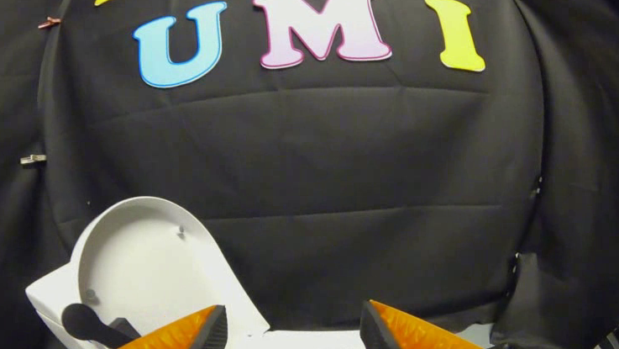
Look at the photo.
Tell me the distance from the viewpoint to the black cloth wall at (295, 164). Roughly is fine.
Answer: 75 cm
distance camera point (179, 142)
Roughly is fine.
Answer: 75 cm
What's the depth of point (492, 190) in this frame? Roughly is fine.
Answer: 74 cm
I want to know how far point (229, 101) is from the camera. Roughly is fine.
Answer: 71 cm
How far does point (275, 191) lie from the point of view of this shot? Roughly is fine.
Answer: 77 cm
